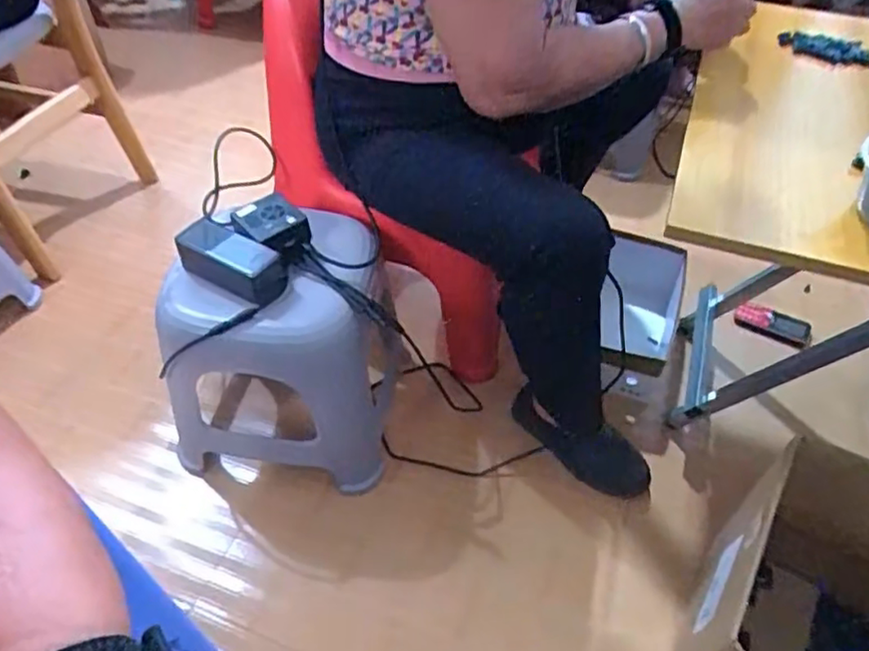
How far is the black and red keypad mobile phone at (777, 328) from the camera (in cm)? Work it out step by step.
Edges: (734, 310), (811, 339)
Physical span across the view ≈ 15.2 cm
Span in the image = sqrt((811 - 734)^2 + (339 - 310)^2) = 82 px
Focal length ≈ 650 px
Distance from the camera = focal length * physical span / span in the image = 650 * 15.2 / 82 = 120.5 cm
